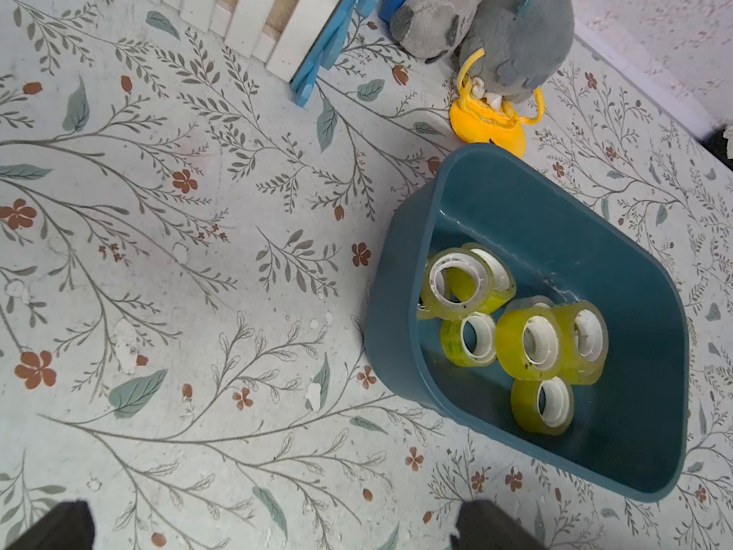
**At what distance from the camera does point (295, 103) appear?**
Estimated at 0.290 meters.

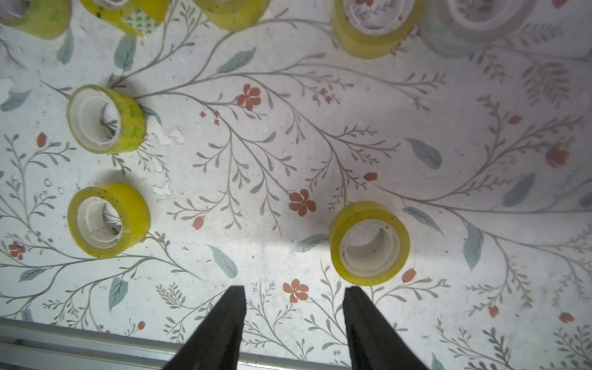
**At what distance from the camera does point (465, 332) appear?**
Estimated at 0.146 meters.

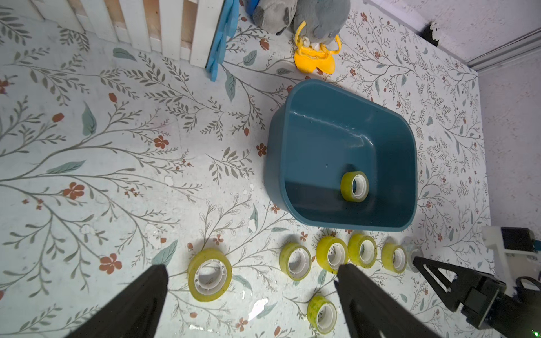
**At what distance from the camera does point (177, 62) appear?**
Estimated at 0.241 meters.

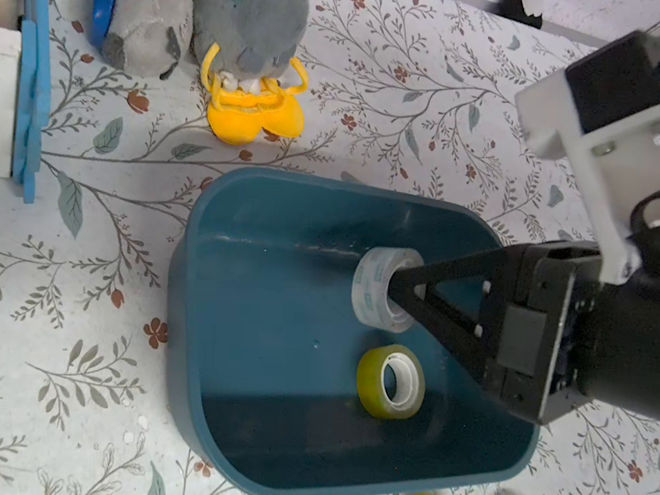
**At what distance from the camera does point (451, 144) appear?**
Estimated at 0.514 meters.

